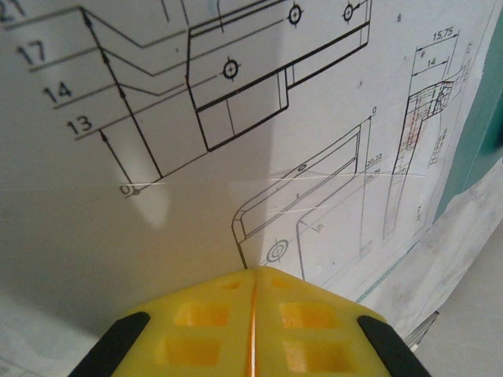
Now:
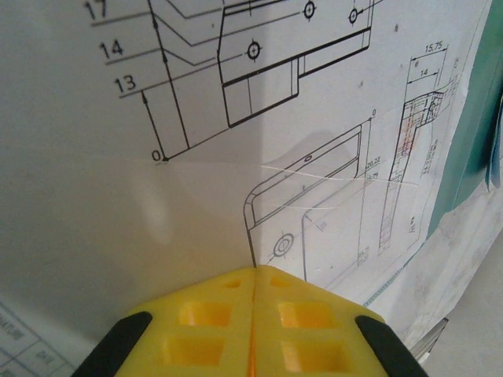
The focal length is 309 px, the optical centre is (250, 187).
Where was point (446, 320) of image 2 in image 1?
[436, 313]
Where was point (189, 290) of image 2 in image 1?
on the gripper
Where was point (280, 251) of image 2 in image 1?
moved
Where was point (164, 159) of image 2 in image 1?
moved
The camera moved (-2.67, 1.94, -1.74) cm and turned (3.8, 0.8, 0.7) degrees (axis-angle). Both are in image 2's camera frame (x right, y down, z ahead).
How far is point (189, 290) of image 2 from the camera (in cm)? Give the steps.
In image 1: it moves with the camera, so can't triangulate
Depth ≈ 7.3 cm
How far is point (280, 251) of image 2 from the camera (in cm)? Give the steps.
In image 1: it moved, so can't triangulate
Depth ≈ 10.4 cm
